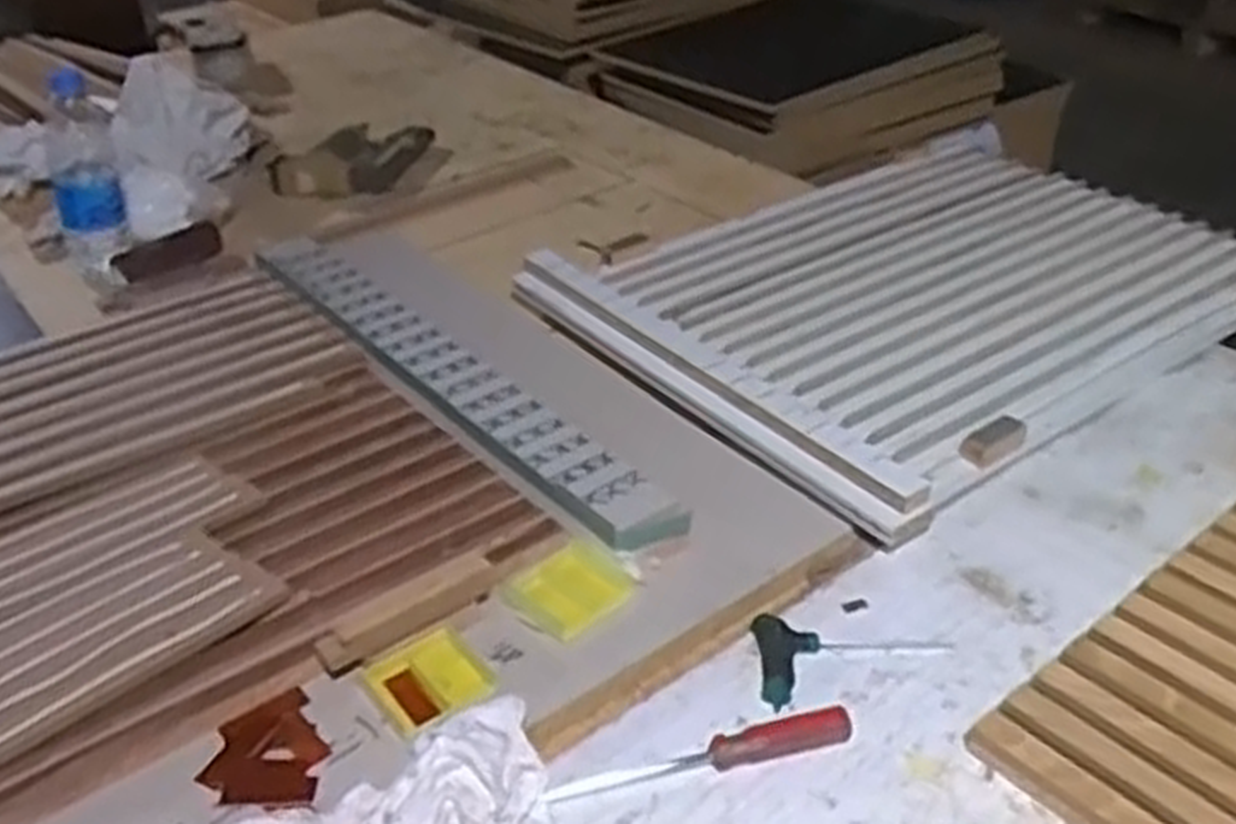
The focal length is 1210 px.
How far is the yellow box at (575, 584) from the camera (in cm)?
81.3
